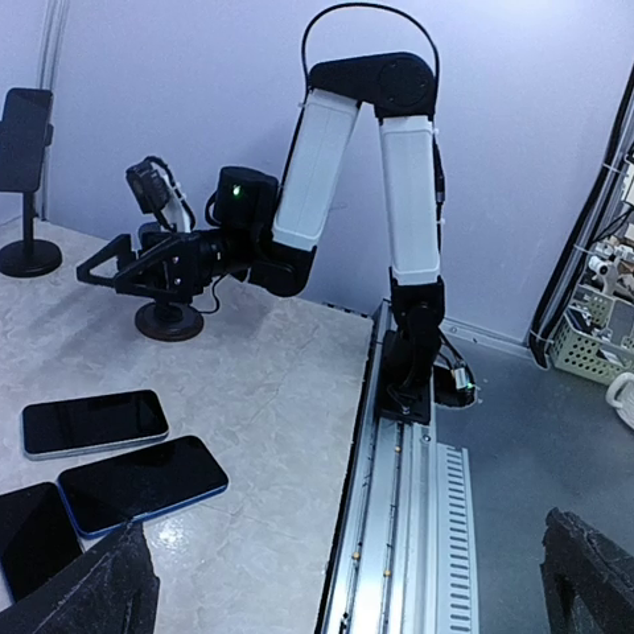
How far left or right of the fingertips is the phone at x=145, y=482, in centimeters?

left 17.1

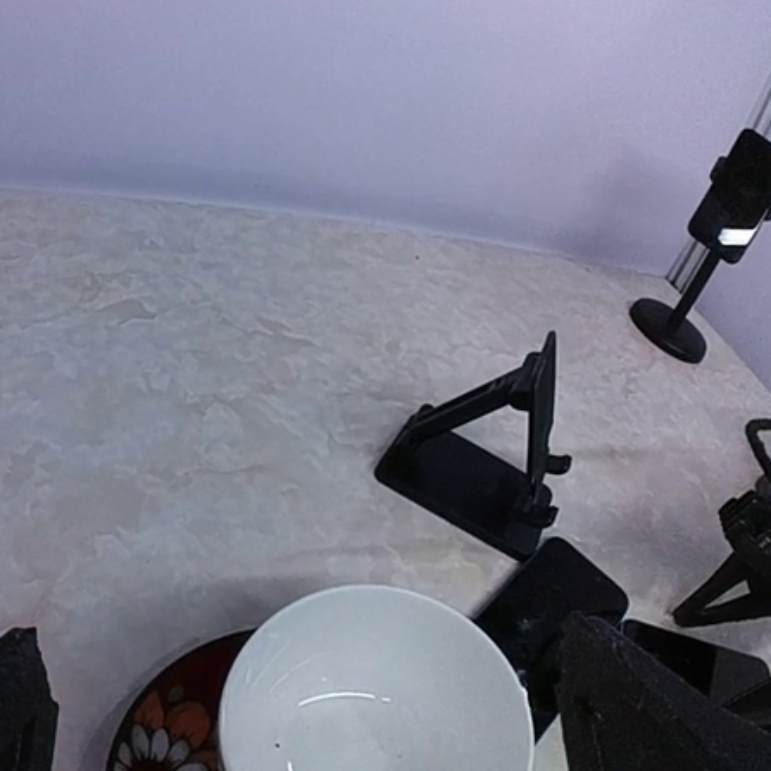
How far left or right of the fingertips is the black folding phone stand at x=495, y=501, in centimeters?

right 12.9

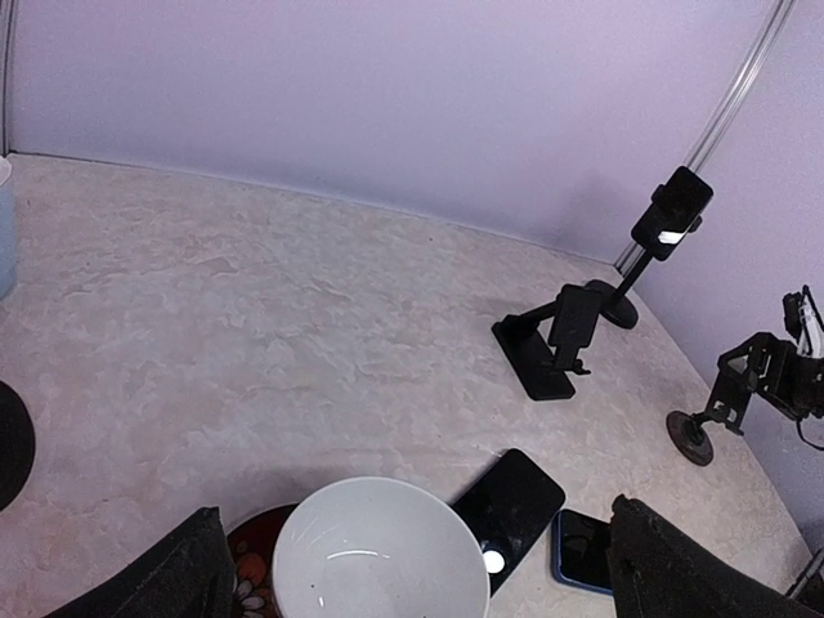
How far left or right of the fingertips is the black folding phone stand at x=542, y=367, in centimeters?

right 15.0

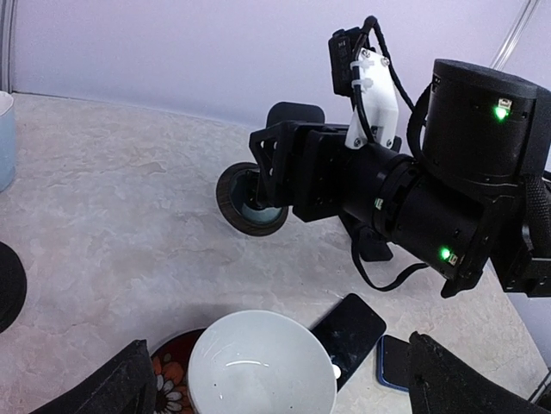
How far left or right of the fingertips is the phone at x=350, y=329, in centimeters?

right 8.9

